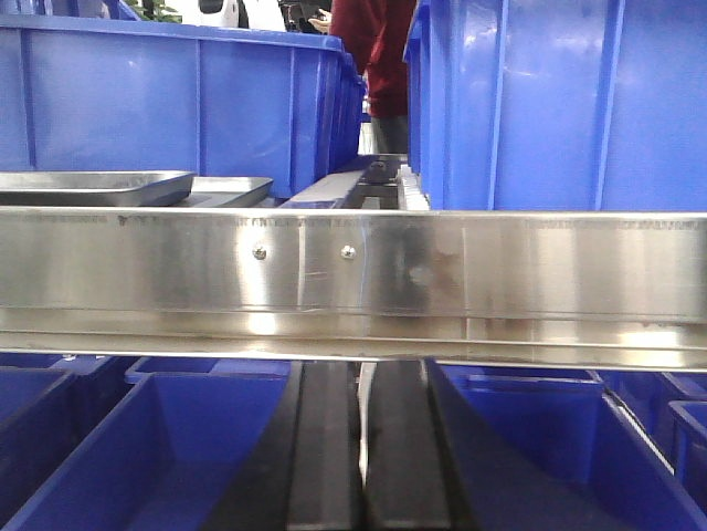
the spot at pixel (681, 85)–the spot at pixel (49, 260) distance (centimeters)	41.6
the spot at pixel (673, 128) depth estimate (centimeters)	34.9
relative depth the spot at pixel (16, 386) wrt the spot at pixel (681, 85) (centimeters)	51.6
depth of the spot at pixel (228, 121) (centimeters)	59.8
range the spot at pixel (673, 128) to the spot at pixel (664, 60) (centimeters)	4.4
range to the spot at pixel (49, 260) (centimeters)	35.1
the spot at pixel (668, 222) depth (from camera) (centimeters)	31.0
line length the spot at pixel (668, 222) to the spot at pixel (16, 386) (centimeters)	92.5
